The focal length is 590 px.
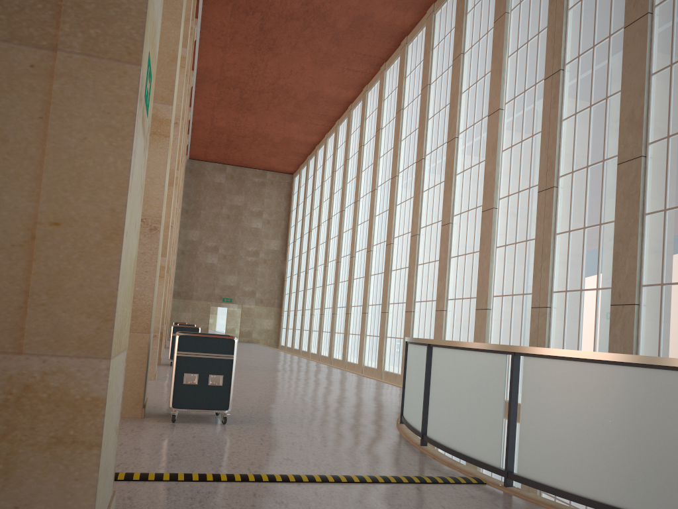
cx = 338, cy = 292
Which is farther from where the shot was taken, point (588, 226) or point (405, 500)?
point (588, 226)

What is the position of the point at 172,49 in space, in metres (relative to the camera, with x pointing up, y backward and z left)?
(4.43, -10.66, 3.03)

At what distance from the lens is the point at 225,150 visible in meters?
53.3

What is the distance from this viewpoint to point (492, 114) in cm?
2091

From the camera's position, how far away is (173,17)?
10690 millimetres

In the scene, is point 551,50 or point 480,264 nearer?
point 551,50

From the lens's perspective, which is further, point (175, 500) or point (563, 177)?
point (563, 177)

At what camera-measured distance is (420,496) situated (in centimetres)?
657

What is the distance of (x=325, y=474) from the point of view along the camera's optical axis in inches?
286

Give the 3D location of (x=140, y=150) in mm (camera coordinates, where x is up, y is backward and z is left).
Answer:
(1131, -4665, 1584)

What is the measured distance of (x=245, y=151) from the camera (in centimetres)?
5298

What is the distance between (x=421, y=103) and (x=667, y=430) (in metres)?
24.2

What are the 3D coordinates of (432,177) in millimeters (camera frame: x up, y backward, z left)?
(5070, -25857, -4135)

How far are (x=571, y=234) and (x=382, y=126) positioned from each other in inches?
755

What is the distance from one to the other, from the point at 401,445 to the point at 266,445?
90.4 inches

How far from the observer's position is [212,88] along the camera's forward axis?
3930 centimetres

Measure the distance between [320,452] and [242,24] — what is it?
2783cm

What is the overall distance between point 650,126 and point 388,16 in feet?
60.4

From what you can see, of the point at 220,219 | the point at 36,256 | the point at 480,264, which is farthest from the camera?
the point at 220,219

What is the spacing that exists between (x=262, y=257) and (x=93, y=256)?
180ft

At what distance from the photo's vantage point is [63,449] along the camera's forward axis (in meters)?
3.89

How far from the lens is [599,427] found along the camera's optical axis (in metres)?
6.23

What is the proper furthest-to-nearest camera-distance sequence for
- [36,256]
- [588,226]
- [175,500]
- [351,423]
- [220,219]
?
[220,219] → [588,226] → [351,423] → [175,500] → [36,256]
